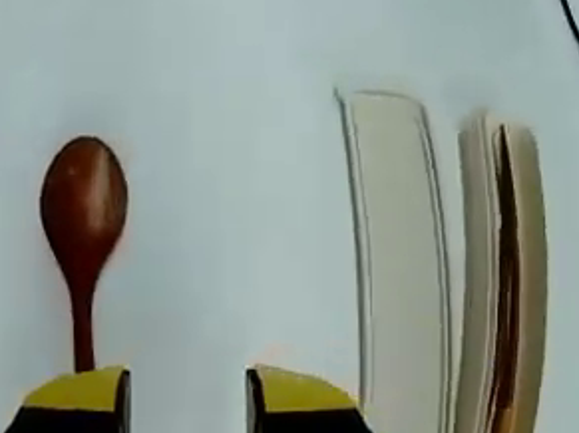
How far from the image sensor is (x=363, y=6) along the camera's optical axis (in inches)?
10.01

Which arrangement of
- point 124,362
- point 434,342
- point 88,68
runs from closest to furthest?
point 124,362 < point 88,68 < point 434,342

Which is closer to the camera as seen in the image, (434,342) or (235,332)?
(235,332)

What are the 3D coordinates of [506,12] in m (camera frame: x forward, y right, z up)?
(0.312, 0.208, 0.170)

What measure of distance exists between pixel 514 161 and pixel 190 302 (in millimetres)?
214

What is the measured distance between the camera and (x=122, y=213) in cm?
17.4

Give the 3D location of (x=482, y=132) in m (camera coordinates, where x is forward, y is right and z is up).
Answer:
(0.242, 0.124, 0.049)

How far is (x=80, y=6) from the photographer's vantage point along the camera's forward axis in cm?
19.6

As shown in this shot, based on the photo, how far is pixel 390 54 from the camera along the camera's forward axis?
25.0 centimetres

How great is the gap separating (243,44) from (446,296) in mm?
179

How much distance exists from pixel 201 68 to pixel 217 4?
4.8 centimetres

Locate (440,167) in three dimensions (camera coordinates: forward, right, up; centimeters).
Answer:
(23.9, 9.1, 2.7)

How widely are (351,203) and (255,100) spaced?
0.072 meters

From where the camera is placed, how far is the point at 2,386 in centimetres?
14.5

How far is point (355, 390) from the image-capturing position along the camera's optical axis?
195 millimetres

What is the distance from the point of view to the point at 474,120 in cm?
25.6

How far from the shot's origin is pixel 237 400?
178mm

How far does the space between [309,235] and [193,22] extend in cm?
13.2

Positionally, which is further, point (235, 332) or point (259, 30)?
point (259, 30)

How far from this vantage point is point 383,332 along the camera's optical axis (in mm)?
205

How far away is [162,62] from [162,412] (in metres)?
0.173

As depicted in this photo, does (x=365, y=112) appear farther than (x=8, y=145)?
Yes

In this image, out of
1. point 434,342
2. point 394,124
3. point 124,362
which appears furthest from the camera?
point 394,124
